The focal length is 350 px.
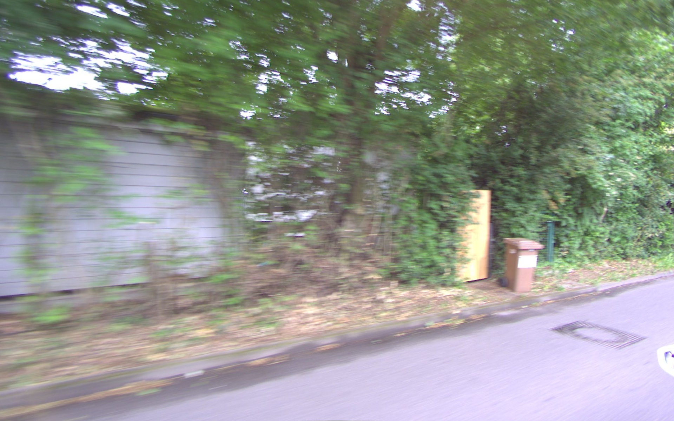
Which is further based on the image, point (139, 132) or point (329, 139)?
point (329, 139)

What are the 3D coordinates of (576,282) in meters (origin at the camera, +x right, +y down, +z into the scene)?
(4.87, 1.37, 7.09)

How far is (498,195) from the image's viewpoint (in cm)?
686

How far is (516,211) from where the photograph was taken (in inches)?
270

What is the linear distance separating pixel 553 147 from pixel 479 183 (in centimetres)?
151

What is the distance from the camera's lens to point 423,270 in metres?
5.78

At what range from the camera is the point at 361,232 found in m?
6.13

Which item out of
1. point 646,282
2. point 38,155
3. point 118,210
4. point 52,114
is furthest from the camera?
point 646,282

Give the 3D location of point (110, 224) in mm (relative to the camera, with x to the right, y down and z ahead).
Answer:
(-2271, 108, 3426)

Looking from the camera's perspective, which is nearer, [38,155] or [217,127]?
[38,155]

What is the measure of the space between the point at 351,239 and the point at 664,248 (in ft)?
39.8

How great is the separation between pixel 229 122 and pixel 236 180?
2.20 feet

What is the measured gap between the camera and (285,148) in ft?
14.1

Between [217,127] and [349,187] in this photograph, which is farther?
[349,187]

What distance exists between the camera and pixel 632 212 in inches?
383

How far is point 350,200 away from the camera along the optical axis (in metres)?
5.59

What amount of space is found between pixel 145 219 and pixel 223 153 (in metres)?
1.39

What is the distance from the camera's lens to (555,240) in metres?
8.57

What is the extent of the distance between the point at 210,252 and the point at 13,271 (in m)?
1.79

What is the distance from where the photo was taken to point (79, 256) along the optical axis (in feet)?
13.1

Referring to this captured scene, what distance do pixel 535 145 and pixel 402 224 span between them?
159 inches

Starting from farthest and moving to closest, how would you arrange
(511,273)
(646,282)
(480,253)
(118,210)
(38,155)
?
(646,282), (480,253), (511,273), (118,210), (38,155)

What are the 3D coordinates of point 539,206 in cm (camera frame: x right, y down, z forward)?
(412, -13, 712)
